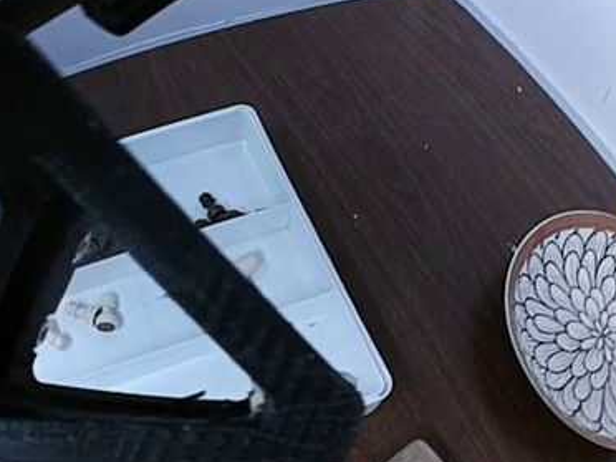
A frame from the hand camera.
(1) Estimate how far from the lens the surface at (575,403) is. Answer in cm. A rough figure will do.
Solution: 38 cm
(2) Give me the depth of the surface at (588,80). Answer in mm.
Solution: 559 mm
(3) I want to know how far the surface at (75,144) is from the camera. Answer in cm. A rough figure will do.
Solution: 7 cm
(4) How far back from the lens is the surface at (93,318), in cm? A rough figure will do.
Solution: 39 cm
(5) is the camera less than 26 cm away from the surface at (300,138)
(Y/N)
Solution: N
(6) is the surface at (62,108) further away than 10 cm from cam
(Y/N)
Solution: N
